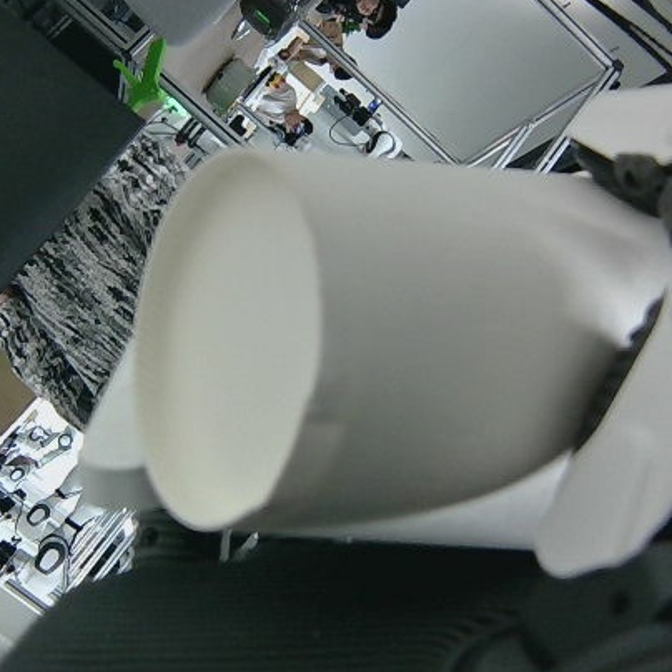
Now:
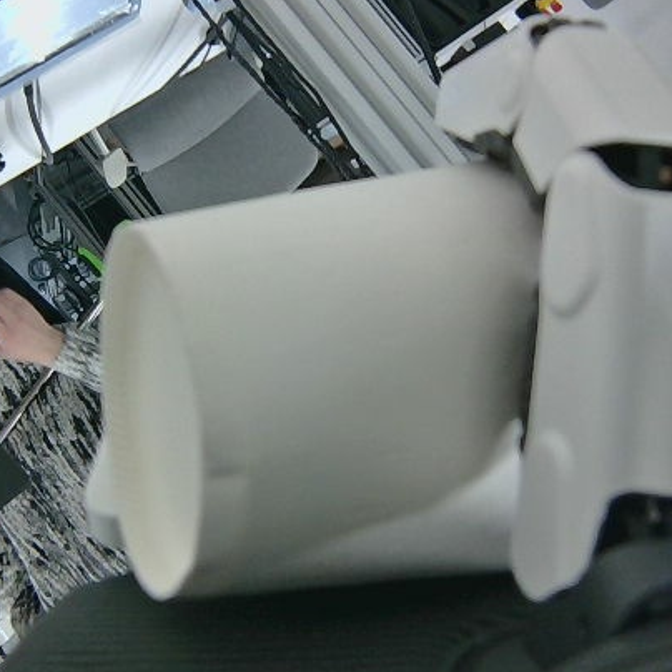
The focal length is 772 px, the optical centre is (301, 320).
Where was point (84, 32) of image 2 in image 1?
out of view
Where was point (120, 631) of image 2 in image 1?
on the gripper
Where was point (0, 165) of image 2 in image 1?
out of view
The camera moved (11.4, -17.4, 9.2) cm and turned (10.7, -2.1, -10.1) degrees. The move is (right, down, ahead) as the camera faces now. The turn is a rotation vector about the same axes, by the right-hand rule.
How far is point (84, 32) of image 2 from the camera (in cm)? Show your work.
In image 1: out of view, so can't triangulate
Estimated depth ≈ 85.5 cm
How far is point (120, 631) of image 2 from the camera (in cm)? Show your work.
In image 1: it moves with the camera, so can't triangulate
Estimated depth ≈ 9.5 cm
